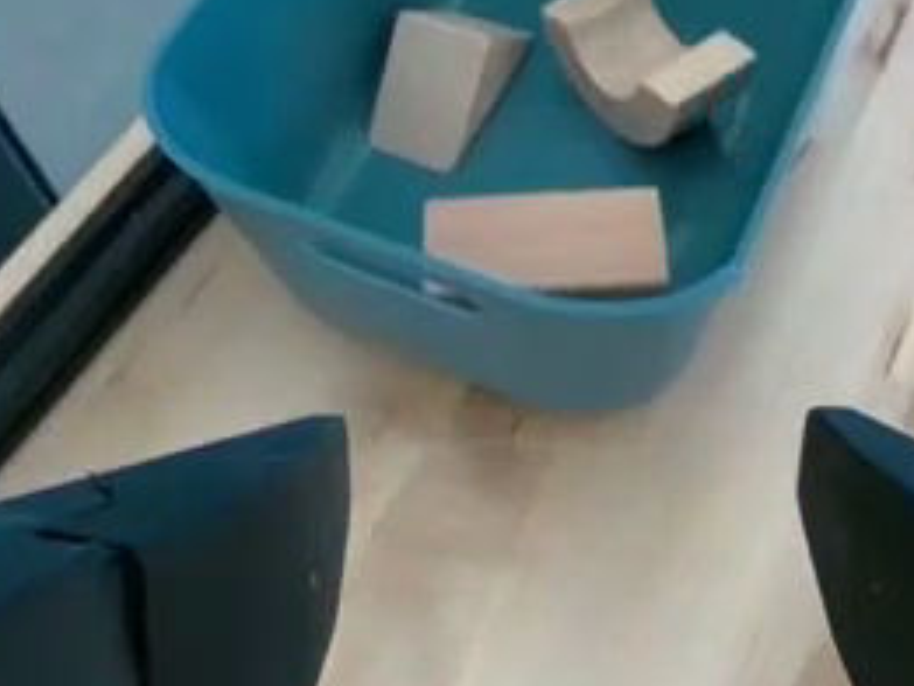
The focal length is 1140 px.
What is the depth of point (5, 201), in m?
0.86
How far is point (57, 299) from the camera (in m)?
0.32
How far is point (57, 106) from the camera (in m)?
1.47
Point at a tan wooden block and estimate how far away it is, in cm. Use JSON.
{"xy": [449, 61], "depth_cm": 33.0}
